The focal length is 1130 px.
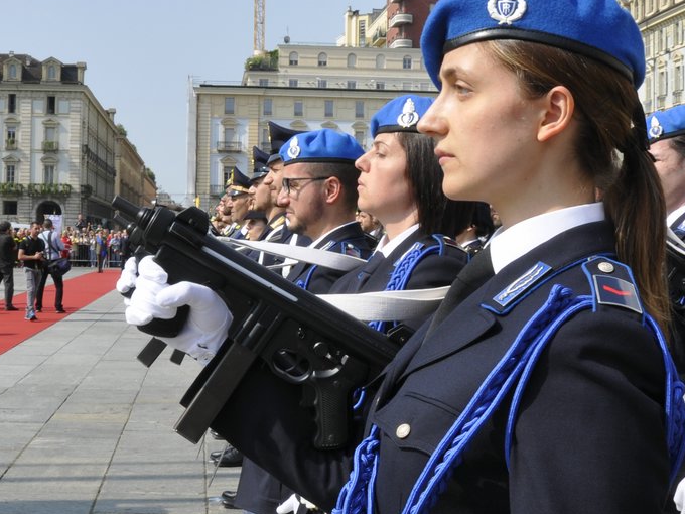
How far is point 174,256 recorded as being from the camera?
2287 mm

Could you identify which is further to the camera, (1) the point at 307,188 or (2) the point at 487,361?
(1) the point at 307,188

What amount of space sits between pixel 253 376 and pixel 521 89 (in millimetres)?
802

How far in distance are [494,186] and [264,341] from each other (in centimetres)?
63

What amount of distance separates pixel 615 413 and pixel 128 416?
9716 millimetres

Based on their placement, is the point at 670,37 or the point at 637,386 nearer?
the point at 637,386

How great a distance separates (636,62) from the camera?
181cm

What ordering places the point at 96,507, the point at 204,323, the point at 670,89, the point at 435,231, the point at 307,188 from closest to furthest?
the point at 204,323 → the point at 435,231 → the point at 307,188 → the point at 96,507 → the point at 670,89

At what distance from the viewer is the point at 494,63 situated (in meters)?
1.74

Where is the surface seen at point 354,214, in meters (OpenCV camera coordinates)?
(0.05, -0.18, 4.82)

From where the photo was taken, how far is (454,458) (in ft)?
5.18

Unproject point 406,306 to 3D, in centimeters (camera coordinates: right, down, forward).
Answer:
(14, 11, 254)

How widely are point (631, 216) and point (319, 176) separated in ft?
9.78

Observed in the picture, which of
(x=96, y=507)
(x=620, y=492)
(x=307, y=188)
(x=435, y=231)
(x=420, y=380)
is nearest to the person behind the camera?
(x=620, y=492)

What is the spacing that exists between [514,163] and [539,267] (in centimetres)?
17

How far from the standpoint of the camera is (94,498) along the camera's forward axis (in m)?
7.33

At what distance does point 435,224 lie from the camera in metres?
3.42

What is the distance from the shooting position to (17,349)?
1660 cm

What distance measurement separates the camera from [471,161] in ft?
5.71

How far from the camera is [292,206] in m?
4.72

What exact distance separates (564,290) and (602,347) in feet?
0.36

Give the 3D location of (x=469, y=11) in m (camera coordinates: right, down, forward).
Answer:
(0.20, -0.39, 1.79)

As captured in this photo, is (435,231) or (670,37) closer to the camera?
(435,231)
